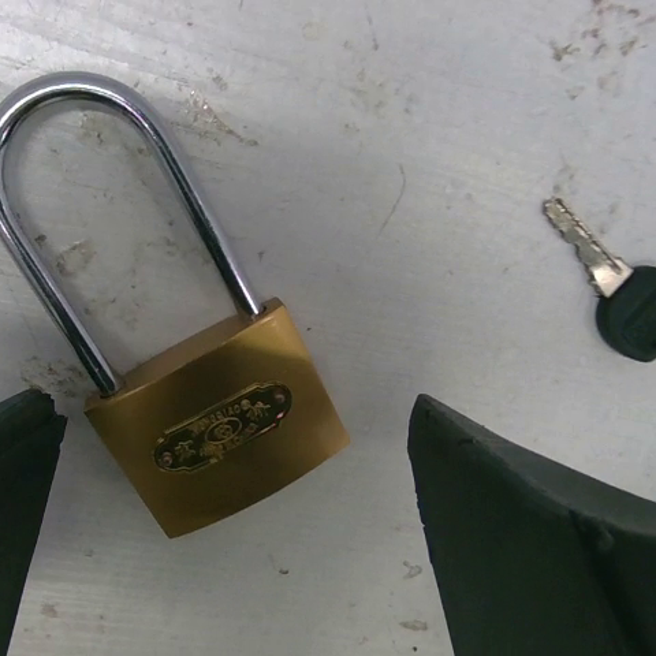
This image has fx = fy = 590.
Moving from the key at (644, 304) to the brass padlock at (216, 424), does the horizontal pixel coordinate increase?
No.

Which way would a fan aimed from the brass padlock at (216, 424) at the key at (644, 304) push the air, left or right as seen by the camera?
Right.

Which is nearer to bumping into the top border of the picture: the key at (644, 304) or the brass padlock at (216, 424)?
The key.

